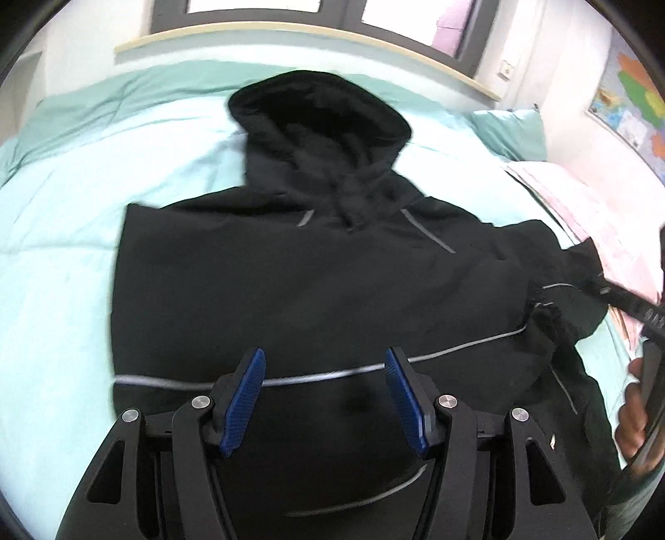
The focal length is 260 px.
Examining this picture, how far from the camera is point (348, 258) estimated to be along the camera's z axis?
0.24m

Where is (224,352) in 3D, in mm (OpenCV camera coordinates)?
(-72, 46, 165)

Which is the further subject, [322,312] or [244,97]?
[244,97]

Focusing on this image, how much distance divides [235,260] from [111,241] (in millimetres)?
145

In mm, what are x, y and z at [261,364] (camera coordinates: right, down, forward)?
(-30, 36, 111)

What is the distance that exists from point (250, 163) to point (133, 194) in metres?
0.15

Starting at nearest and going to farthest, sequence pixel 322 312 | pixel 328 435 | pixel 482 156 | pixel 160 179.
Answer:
pixel 328 435 → pixel 322 312 → pixel 160 179 → pixel 482 156

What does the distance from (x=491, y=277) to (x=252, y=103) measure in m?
0.40

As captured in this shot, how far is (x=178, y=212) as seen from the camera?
0.22 meters

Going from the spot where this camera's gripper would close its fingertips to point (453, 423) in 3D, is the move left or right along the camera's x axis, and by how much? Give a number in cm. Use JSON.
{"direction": "right", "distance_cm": 3.8}

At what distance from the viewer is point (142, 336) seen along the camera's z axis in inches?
5.63

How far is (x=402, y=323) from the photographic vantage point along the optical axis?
0.21 meters

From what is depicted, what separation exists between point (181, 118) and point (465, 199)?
56.3 cm

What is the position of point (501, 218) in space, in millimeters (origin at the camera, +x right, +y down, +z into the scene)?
(337, -130, 408)

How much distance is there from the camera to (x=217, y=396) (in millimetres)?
78

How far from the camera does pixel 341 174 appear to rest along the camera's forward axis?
305 mm

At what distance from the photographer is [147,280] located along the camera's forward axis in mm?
170

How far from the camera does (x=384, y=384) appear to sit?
17.9 cm

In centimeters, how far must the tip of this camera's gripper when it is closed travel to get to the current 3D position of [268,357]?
6.0

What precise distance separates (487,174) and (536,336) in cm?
49.2

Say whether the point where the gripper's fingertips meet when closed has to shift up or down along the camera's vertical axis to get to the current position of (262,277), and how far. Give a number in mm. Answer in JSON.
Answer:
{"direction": "up", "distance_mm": 41}

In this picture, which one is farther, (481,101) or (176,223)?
(481,101)

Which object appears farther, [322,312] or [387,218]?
[387,218]

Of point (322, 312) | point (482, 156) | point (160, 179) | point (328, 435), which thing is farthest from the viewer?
point (482, 156)

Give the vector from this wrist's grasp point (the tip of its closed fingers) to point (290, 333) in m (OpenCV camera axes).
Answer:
(-0.028, 0.001, 0.058)

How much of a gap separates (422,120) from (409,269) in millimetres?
625

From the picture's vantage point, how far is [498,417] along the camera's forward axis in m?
0.07
